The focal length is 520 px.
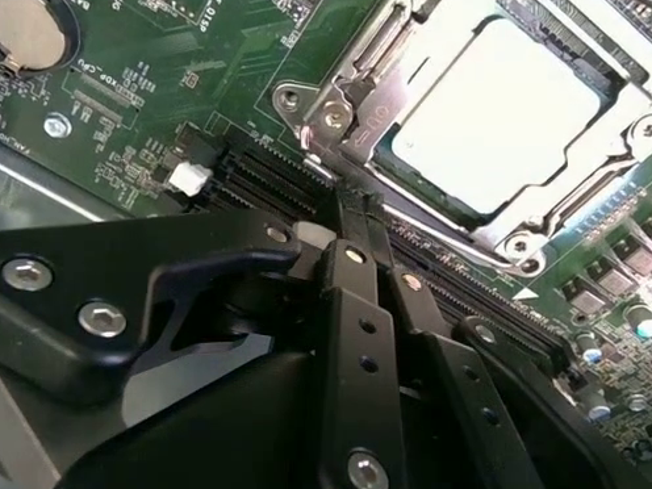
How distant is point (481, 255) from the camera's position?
166mm

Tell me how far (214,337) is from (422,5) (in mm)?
91

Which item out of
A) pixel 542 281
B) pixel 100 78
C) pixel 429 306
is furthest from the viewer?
pixel 542 281

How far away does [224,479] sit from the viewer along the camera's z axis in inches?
2.39

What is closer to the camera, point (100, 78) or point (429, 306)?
point (429, 306)

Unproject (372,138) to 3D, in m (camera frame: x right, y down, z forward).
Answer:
(0.013, -0.029, 0.142)

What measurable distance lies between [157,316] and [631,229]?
0.471 ft

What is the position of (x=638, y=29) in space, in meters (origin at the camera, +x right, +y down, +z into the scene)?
(0.077, -0.053, 0.129)

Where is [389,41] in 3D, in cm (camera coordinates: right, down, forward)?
(1.6, -5.0, 12.9)

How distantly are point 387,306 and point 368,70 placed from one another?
0.06 m

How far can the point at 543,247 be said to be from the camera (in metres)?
0.17

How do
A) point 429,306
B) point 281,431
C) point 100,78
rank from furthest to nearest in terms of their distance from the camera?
point 100,78
point 429,306
point 281,431

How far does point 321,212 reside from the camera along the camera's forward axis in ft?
0.52

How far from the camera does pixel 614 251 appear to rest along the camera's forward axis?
0.543ft

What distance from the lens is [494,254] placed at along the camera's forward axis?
0.551 ft

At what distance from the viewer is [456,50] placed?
0.13 meters

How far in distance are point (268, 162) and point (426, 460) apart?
3.82 inches

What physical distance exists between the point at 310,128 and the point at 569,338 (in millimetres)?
121

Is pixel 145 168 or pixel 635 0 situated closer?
pixel 635 0

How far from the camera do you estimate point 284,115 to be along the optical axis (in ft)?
0.48

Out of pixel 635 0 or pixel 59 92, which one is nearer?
pixel 635 0

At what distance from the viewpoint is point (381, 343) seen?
0.09 m
